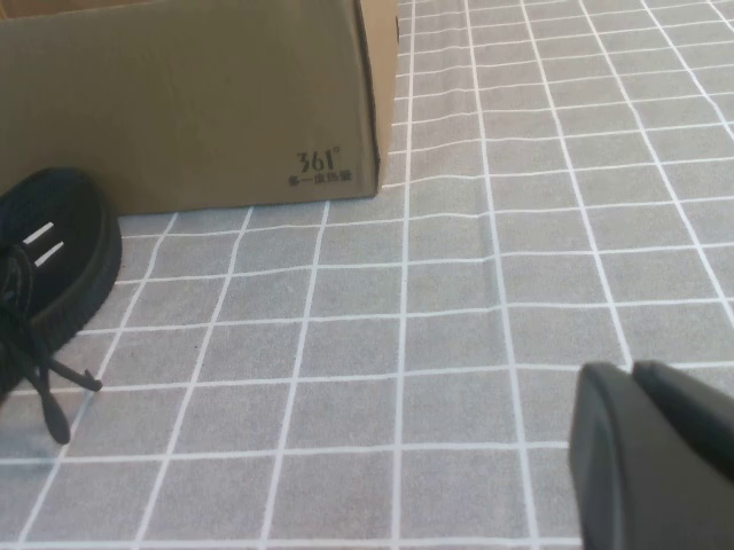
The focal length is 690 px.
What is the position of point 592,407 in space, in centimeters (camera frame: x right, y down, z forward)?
(3.4, 1.8, 10.0)

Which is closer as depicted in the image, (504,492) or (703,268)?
(504,492)

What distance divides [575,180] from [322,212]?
0.147m

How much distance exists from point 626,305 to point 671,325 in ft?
0.069

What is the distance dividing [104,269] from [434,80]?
28.2cm

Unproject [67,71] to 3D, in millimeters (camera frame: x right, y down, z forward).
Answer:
(-153, -112, 367)

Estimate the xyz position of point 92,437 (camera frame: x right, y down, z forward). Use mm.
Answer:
(-114, 67, 301)

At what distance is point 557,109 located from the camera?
461 millimetres

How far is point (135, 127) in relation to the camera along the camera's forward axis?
388mm

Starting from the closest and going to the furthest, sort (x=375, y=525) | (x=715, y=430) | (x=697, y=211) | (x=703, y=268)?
(x=715, y=430) < (x=375, y=525) < (x=703, y=268) < (x=697, y=211)

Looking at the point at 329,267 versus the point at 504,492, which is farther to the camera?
the point at 329,267

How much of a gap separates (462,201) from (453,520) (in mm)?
201

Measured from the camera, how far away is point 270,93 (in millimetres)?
367

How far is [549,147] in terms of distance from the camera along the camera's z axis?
16.84 inches

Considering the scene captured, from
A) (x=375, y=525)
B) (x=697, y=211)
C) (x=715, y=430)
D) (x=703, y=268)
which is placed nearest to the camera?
(x=715, y=430)

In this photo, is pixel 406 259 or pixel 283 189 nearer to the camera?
pixel 406 259

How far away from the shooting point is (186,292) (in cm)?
36.8

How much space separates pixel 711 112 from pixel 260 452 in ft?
1.142

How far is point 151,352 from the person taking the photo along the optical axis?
33.7 cm

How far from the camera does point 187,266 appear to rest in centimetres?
38.6

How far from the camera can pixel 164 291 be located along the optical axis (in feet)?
1.219

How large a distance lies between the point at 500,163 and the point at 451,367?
6.64 inches

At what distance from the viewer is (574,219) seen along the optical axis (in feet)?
1.216
